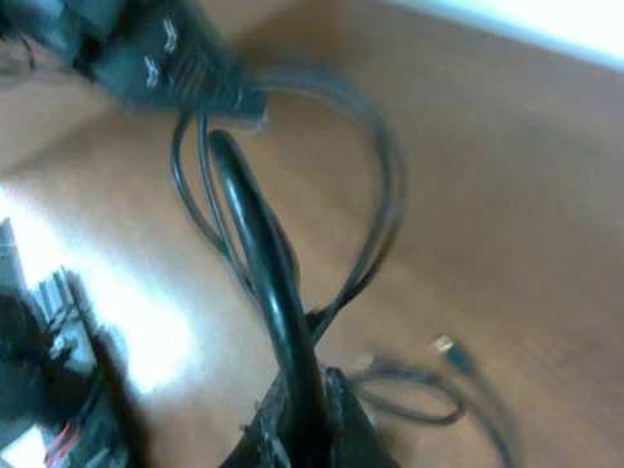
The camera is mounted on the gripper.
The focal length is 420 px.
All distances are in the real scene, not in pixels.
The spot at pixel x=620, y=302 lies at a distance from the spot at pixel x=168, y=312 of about 44.7 cm.
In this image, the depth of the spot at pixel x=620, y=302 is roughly 35.9 cm.
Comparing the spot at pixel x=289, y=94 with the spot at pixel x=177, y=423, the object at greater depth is the spot at pixel x=289, y=94.
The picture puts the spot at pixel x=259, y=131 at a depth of 63.0 cm.
